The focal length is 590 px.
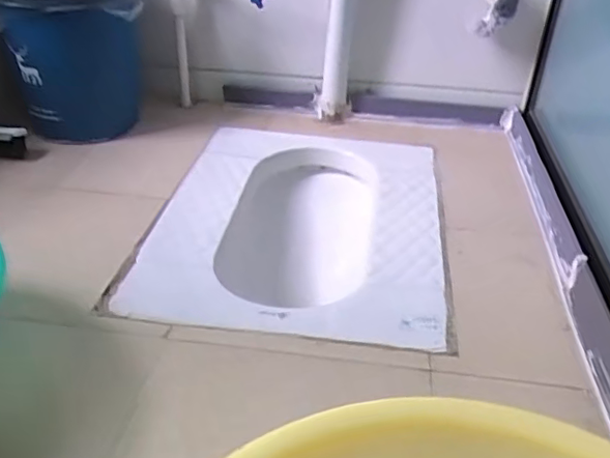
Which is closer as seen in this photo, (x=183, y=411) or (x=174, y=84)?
(x=183, y=411)

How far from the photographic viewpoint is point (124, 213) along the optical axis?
914 mm

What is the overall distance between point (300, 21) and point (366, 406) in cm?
89.5

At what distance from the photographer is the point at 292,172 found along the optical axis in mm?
1120

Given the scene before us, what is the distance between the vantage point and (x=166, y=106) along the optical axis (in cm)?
129.2

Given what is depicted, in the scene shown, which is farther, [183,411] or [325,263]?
[325,263]

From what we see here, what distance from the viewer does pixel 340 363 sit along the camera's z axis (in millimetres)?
655

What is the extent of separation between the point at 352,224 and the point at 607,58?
538 millimetres

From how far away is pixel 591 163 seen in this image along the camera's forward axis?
3.692ft

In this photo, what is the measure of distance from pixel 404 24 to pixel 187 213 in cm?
61.7

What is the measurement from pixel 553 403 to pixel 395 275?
0.844 feet

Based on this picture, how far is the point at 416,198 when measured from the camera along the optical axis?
962 mm

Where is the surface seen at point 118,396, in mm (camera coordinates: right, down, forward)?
(-197, 177, 626)

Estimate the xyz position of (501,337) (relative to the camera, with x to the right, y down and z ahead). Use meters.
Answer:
(0.227, 0.125, 0.683)

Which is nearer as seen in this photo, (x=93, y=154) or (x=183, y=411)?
(x=183, y=411)

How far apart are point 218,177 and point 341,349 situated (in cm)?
43.7

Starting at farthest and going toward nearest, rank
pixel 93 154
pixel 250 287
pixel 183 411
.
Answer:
pixel 250 287
pixel 93 154
pixel 183 411

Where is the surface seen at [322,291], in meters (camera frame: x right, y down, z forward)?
(0.036, 0.129, 1.216)

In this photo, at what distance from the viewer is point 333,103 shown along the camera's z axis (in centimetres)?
118.8

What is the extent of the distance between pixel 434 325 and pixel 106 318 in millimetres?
393

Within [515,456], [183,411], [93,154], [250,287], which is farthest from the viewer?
[250,287]

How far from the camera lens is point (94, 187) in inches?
38.17

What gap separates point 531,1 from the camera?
3.549 ft
